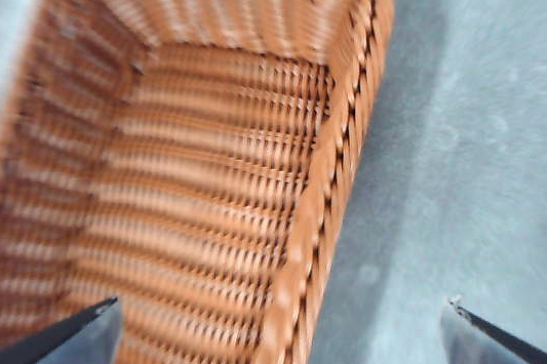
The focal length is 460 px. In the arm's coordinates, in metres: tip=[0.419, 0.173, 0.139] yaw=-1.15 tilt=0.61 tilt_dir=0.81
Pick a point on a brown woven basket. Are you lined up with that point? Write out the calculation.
Brown woven basket: pixel (179, 140)
Going straight down, the gripper lands at: (346, 309)
Gap right in the image ~ -0.098 m
Gap up in the image ~ 0.100 m
Image right, in the arm's axes = (cos(yaw), sin(yaw)) = (cos(-1.15), sin(-1.15)) = (0.408, -0.913)
Image up, in the arm's axes = (-sin(yaw), cos(yaw)) = (0.913, 0.408)
Move = gap right * image right + gap up * image up = -0.098 * (0.408, -0.913) + 0.100 * (0.913, 0.408) = (0.051, 0.130) m
Target = tip + move = (0.419, 0.173) + (0.051, 0.130) = (0.470, 0.303) m
Length of the move = sqrt(0.051**2 + 0.130**2) = 0.140 m
Lined up (within 0.02 m)? 0.140 >= 0.02, so no
